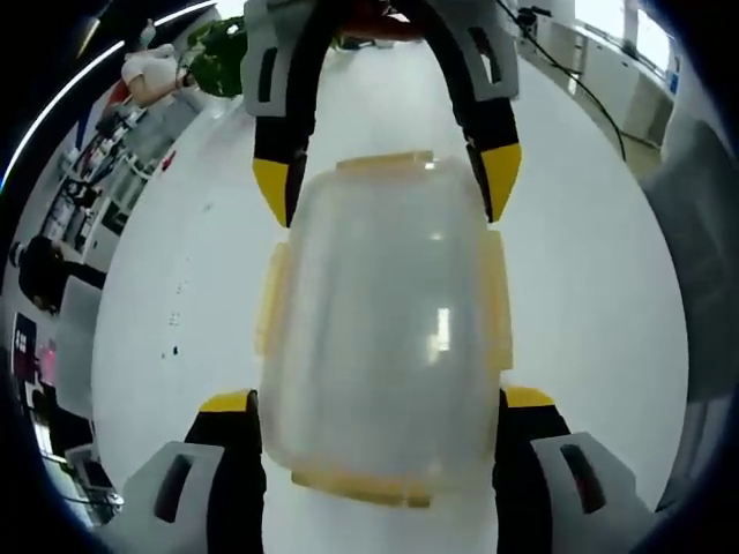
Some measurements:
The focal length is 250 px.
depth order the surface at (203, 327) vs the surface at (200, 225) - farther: The surface at (200, 225).
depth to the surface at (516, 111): 234 millimeters.
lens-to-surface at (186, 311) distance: 227 millimeters.
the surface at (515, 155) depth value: 91 millimeters.
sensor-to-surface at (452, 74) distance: 74 millimeters.
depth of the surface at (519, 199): 186 millimeters.
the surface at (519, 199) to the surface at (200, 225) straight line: 393 millimeters.
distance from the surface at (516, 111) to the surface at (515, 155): 254 millimeters.
